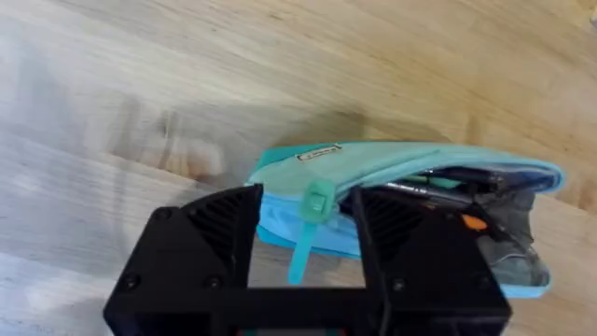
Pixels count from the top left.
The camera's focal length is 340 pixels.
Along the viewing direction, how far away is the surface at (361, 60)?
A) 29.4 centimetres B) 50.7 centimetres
A) 29.4 centimetres
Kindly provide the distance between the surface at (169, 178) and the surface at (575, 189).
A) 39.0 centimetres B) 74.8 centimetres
A) 39.0 centimetres
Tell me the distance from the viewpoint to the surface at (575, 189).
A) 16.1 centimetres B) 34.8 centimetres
B) 34.8 centimetres
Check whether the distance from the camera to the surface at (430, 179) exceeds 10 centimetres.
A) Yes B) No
A) Yes
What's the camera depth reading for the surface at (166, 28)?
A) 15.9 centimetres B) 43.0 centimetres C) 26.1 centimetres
C) 26.1 centimetres
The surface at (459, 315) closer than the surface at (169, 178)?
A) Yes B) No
A) Yes
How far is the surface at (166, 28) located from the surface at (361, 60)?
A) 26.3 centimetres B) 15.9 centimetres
B) 15.9 centimetres
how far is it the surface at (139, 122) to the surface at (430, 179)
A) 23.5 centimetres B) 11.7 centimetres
A) 23.5 centimetres
